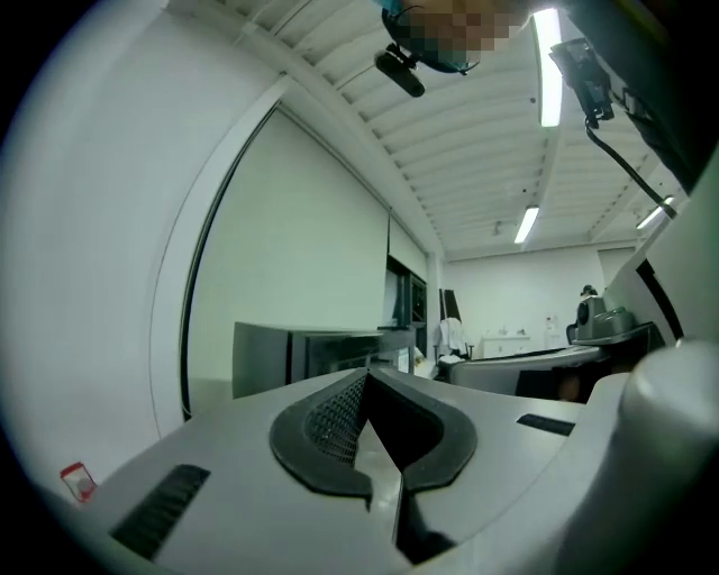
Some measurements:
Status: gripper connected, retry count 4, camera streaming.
Let me check the distance from pixel (245, 191) to the point at (302, 353). A rough figure will do. distance from pixel (245, 191) to the point at (302, 353) is roughly 104 centimetres
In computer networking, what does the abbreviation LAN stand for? Local area network
Which object has the greater depth, the point at (302, 353) or pixel (226, 283)? In this photo, of the point at (302, 353) and pixel (226, 283), the more distant one is pixel (226, 283).
Estimate how far from the lens pixel (298, 207) is. A rough figure will do. Pixel (298, 207) has a depth from the camera of 110 centimetres.
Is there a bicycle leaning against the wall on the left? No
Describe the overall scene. A fisheye view looks past a grey gripper with dark textured jaws into a bright white room. A large pale panel runs along the left side, and long lights hang from a ribbed white ceiling. Furniture and equipment stand farther back, and part of a person with a blurred face is at the top.
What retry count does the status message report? 4
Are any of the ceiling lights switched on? Yes, they are
Camera-to-pixel (245, 191) range? A rough figure will do. The image puts pixel (245, 191) at a depth of 79 centimetres.
